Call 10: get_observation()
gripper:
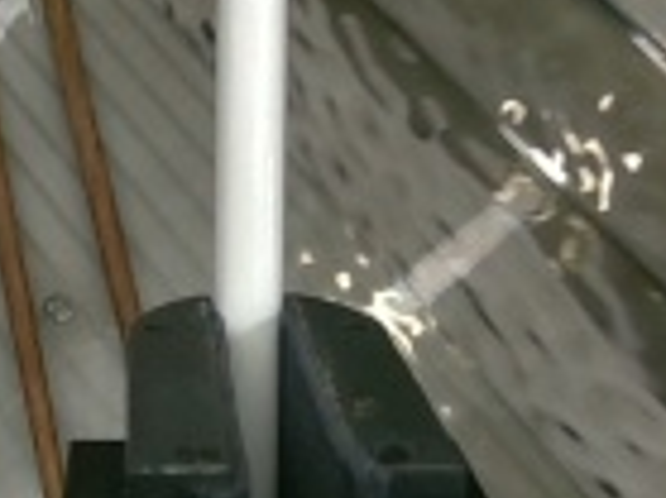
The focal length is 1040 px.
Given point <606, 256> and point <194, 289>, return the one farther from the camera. point <194, 289>
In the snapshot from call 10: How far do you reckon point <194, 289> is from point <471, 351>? around 6.9 cm
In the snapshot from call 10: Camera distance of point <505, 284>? around 22.9 cm
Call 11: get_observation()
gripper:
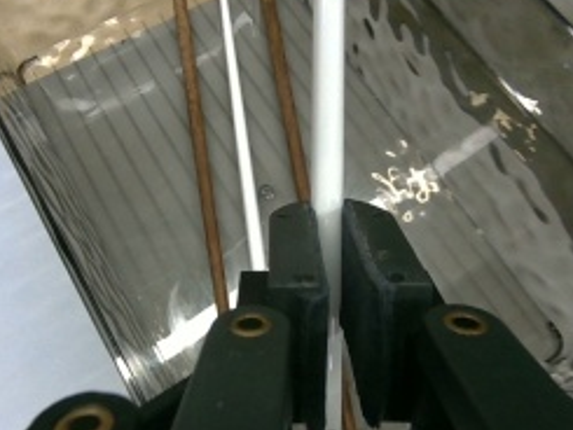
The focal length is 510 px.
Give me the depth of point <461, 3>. around 22.0 cm
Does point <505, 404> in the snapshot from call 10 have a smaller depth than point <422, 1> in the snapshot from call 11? no
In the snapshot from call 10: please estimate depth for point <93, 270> around 25.6 cm
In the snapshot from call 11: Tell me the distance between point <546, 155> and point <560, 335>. around 9.1 cm
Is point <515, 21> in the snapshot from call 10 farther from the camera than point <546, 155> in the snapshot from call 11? yes
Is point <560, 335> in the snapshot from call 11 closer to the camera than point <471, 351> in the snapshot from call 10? yes
